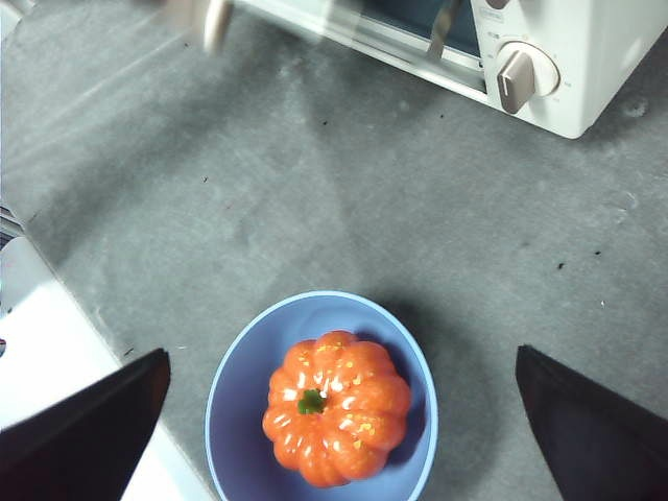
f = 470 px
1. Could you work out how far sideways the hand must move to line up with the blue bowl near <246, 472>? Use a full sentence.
The TCP must translate sideways to align with the blue bowl near <246, 472>, by 5.6 cm left.
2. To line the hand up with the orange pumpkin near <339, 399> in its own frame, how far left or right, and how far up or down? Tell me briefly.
Move the gripper 0.2 cm left and 8.9 cm down.
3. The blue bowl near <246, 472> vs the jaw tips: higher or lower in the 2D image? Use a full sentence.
The blue bowl near <246, 472> is lower in the 2D image.
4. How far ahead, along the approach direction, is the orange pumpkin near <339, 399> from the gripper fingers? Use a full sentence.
For the fingertips to be even with the orange pumpkin near <339, 399>, the arm must advance 9.5 cm.
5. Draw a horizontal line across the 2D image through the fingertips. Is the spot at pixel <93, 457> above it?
No.
